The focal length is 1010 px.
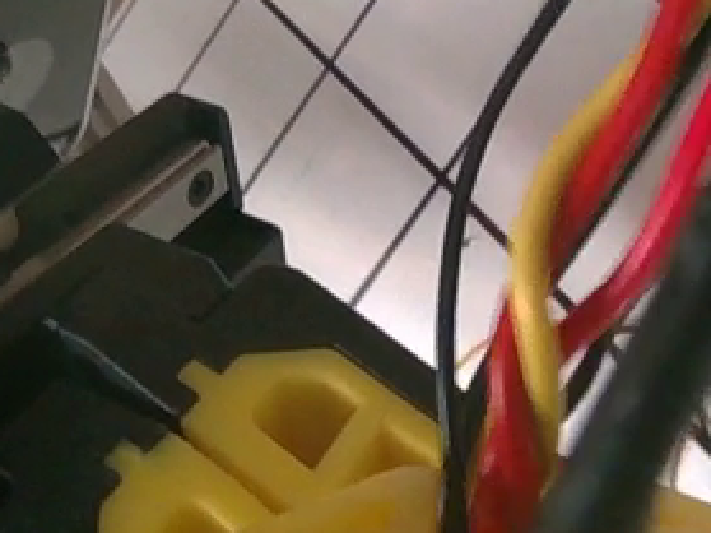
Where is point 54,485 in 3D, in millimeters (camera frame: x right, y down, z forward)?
(-31, 23, 114)

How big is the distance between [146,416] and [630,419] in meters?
0.079

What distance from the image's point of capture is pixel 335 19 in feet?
1.492

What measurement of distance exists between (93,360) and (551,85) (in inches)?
10.27

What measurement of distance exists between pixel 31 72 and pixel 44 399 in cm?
3.8

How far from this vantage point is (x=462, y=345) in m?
0.352

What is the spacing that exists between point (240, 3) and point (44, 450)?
42.9cm

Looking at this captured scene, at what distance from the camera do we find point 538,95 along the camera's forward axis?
0.355 metres

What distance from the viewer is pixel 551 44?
357 mm

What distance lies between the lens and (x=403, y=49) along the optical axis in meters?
0.416

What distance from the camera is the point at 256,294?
0.130 metres

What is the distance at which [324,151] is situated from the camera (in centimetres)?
43.6

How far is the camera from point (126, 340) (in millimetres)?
123

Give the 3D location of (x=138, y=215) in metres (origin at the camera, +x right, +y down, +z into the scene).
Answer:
(-0.031, -0.008, 0.150)

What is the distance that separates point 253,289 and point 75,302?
0.021 m

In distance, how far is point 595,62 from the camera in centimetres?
34.0

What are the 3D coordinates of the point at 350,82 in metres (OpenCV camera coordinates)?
(-0.002, -0.080, 0.436)
